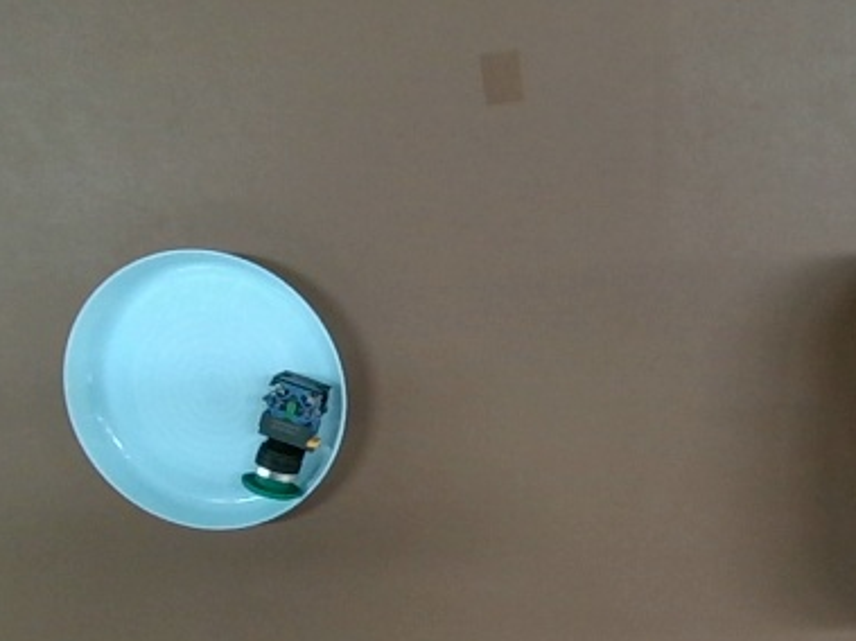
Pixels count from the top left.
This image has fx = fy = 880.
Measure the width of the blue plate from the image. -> about 18.4 cm
